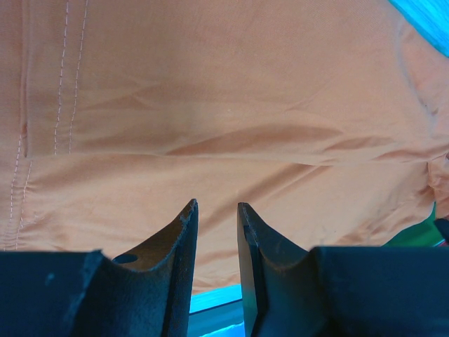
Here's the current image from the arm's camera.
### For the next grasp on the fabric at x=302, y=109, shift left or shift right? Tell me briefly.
To bring the tool in line with the fabric at x=302, y=109, nudge it right.

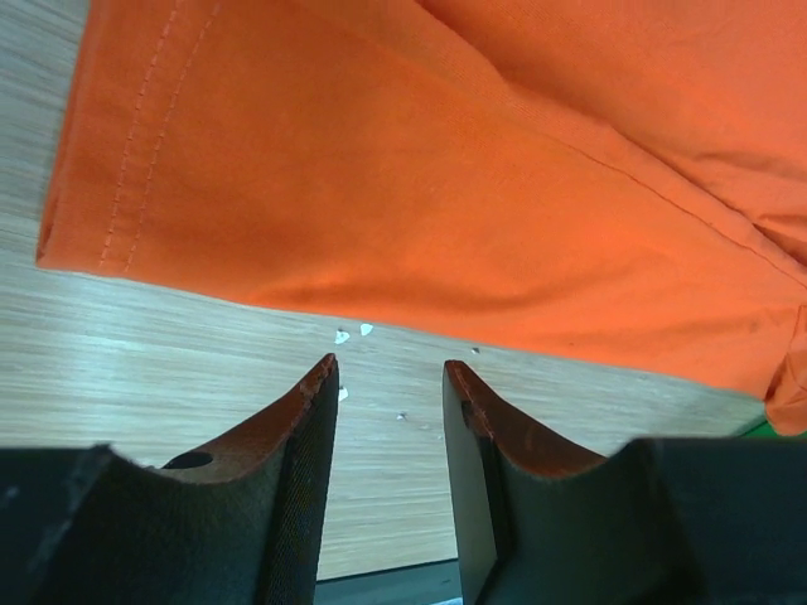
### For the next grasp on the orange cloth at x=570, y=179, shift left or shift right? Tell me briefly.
To bring the tool in line with the orange cloth at x=570, y=179, nudge it right.

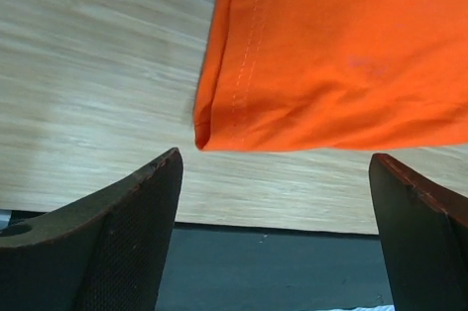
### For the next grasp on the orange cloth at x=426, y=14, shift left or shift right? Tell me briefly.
To bring the tool in line with the orange cloth at x=426, y=14, nudge it right.

